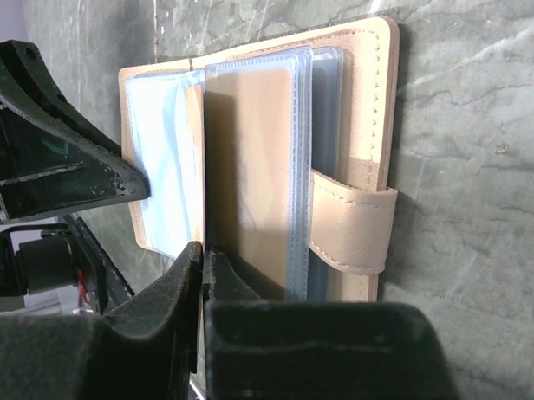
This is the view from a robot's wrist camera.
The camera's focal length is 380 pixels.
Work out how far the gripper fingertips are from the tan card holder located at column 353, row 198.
0.071 meters.
